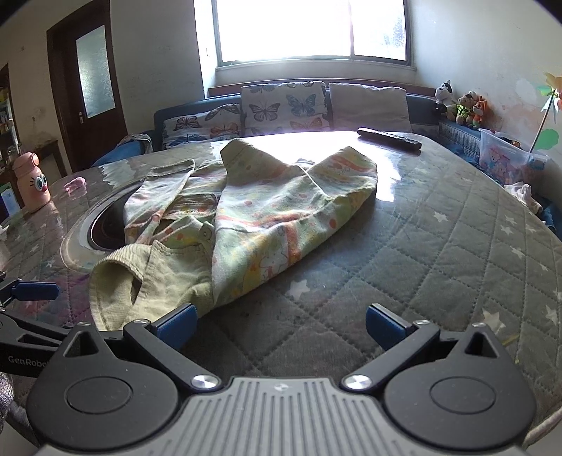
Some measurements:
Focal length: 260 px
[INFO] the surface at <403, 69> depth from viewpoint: 210 cm.
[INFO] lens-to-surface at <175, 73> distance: 164 cm.
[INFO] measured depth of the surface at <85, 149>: 210 cm.
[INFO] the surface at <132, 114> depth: 180 cm.
